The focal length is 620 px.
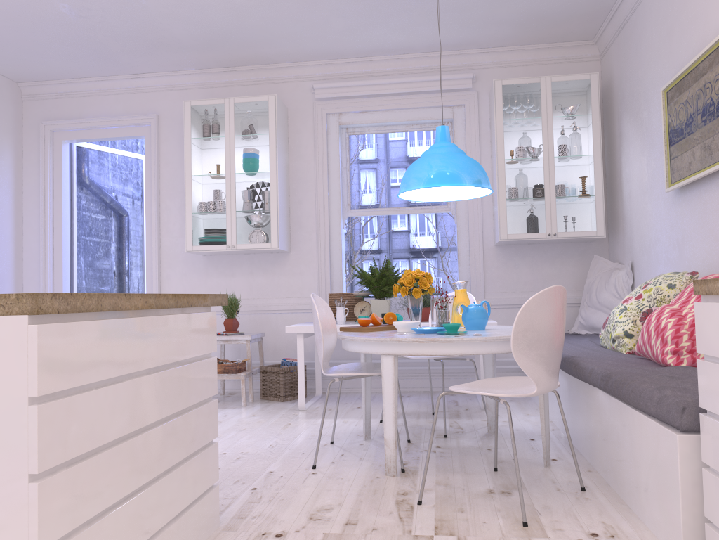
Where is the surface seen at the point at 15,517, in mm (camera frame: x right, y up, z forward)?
(-697, -501, 1263)

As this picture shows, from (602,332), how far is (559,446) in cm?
73

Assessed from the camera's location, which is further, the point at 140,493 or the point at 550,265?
the point at 550,265

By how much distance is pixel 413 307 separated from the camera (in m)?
3.52

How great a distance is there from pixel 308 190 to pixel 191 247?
1142 mm

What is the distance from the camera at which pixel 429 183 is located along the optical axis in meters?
3.45

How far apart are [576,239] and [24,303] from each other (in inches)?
175

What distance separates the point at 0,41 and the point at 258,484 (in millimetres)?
4302

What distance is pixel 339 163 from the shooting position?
5.60 metres

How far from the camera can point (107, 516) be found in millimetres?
1515

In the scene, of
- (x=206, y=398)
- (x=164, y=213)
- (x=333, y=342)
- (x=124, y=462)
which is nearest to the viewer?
(x=124, y=462)

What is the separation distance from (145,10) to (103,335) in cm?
373

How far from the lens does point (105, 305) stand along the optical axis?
5.05ft

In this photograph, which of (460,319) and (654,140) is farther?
(654,140)

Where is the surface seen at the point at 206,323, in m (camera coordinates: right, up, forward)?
(-0.54, -0.19, 2.20)

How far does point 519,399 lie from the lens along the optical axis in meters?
4.79

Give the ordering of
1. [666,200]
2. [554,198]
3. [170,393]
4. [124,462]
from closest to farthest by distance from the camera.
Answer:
[124,462] → [170,393] → [666,200] → [554,198]

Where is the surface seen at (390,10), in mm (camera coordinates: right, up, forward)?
(231, 1921, 4610)

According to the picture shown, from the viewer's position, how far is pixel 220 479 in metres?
2.86

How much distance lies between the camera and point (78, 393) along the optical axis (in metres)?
1.43

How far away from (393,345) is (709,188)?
1.91m

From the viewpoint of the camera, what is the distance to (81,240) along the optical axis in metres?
6.20

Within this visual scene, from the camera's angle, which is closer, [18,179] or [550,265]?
[550,265]
